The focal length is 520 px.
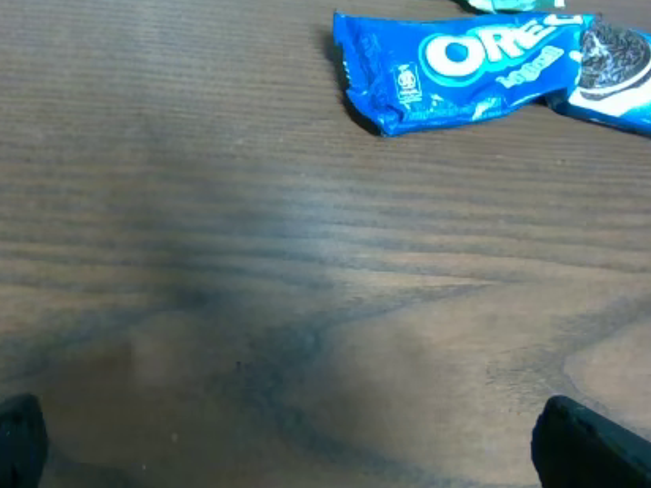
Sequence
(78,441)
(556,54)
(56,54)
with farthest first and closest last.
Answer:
(556,54) > (56,54) > (78,441)

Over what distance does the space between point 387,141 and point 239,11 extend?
0.312 ft

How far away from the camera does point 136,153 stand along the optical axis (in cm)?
19.7

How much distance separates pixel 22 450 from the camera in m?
0.088

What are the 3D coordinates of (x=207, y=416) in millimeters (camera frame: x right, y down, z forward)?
(-38, 56, 164)

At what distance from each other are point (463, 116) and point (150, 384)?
0.167 meters

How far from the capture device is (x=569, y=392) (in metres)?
0.200

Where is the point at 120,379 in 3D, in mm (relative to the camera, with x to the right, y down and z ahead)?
(-67, 44, 162)

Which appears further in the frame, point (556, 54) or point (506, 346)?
point (556, 54)

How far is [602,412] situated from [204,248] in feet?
0.529

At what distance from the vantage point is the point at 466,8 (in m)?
0.279

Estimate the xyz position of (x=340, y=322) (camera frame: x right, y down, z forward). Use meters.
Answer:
(0.005, 0.029, 0.189)

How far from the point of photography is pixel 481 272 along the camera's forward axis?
21.2cm

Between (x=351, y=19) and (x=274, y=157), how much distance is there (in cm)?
7.0

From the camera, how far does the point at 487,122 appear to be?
249 millimetres

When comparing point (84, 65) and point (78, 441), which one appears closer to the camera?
point (78, 441)

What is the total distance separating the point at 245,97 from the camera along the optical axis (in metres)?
0.221

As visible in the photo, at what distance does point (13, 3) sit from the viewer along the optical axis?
212 mm

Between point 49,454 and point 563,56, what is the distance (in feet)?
0.836

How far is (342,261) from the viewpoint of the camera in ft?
0.654

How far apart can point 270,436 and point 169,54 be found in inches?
6.48

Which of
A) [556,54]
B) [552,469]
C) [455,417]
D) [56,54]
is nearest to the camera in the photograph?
[552,469]

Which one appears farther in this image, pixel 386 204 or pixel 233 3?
pixel 233 3
